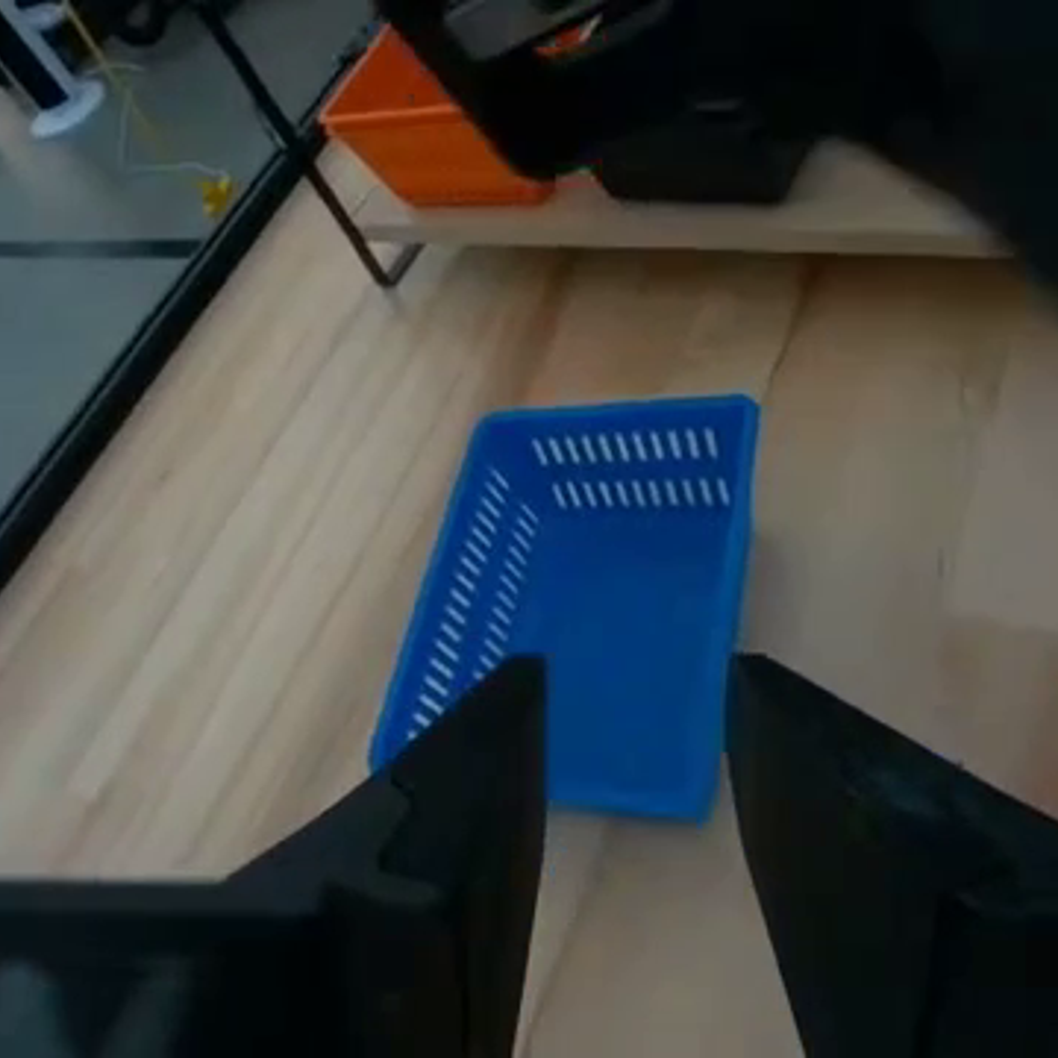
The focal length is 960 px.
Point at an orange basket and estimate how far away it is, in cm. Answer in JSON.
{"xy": [395, 119], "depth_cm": 44.3}
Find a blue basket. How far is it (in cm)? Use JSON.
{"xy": [586, 574], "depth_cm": 39.3}
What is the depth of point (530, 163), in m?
0.146
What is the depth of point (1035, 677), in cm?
31.1
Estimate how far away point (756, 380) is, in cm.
42.4
